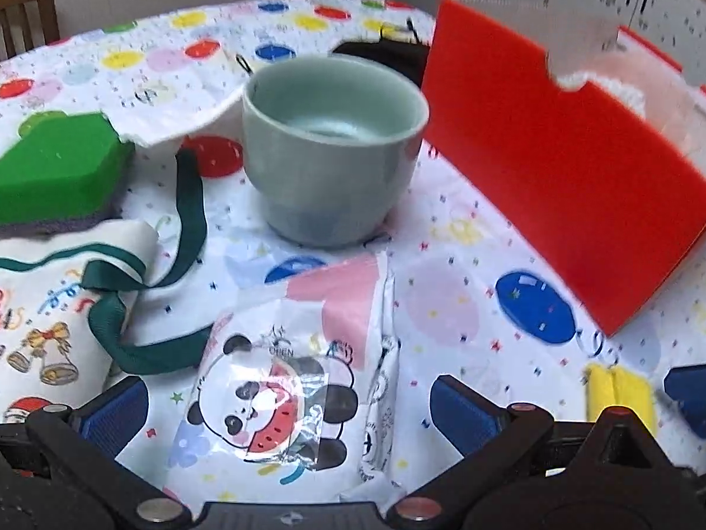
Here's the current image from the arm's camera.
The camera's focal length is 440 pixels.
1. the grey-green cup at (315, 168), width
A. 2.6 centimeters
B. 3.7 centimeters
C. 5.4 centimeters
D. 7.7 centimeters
D. 7.7 centimeters
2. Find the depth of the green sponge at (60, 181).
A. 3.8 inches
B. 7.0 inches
B. 7.0 inches
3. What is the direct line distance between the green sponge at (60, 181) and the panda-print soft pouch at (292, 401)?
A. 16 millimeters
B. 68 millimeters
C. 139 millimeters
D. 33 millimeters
C. 139 millimeters
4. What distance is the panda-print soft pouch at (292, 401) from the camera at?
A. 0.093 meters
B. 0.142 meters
B. 0.142 meters
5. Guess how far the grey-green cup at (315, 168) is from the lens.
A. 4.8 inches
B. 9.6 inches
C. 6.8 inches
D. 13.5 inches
C. 6.8 inches
